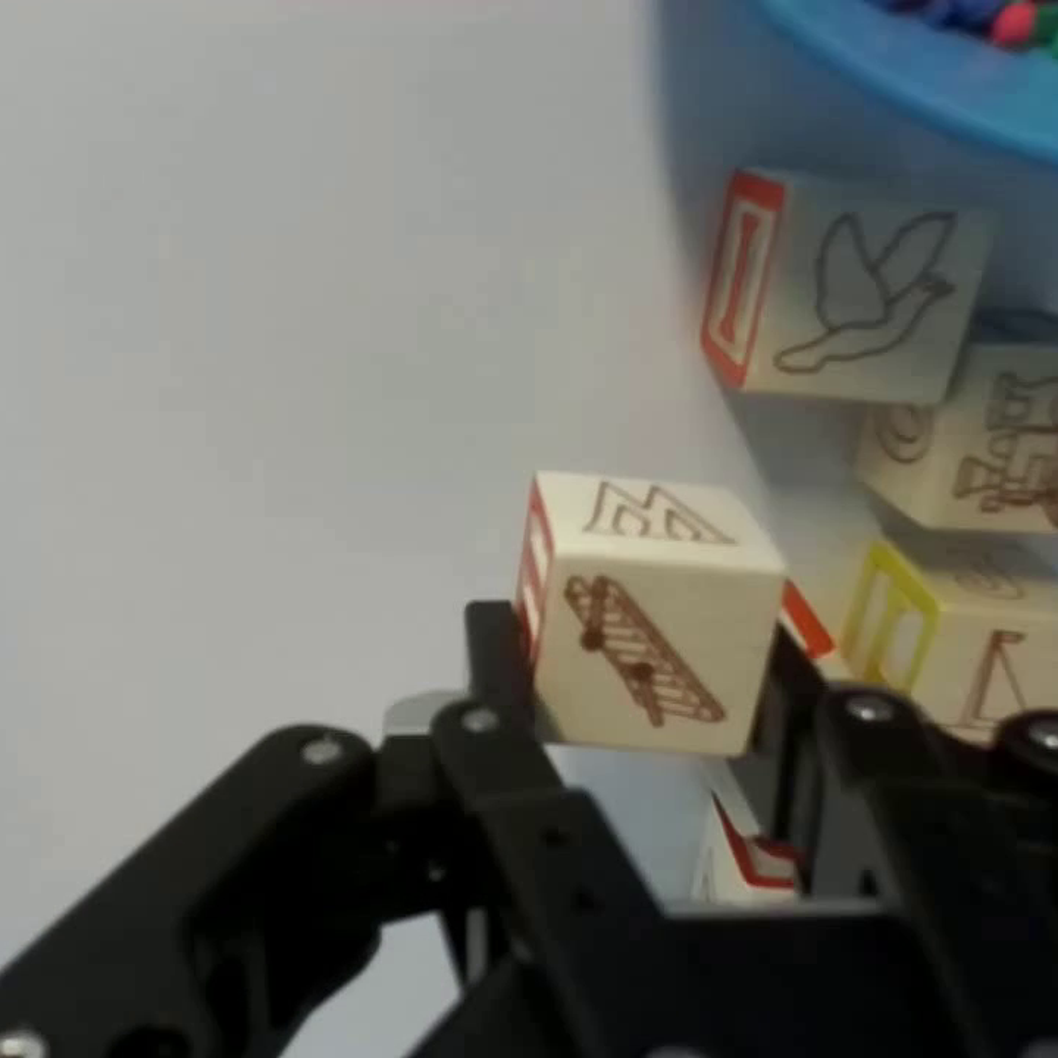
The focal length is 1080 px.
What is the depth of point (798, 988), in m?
0.09
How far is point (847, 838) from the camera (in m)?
0.11
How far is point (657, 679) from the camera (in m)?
0.14
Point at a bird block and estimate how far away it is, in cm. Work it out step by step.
Location: (866, 293)
Edge pixels: (819, 397), (863, 191)
Apparent span = sqrt((863 - 819)^2 + (397 - 191)^2) = 211 px
Actual span: about 2.9 cm
Distance from the camera = focal length * actual span / apparent span = 1080 * 2.9 / 211 = 14.8 cm
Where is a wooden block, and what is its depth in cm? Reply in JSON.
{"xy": [653, 647], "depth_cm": 14.1}
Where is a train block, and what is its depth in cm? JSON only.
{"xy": [1013, 425], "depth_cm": 16.2}
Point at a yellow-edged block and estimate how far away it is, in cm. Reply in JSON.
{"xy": [991, 632], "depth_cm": 17.6}
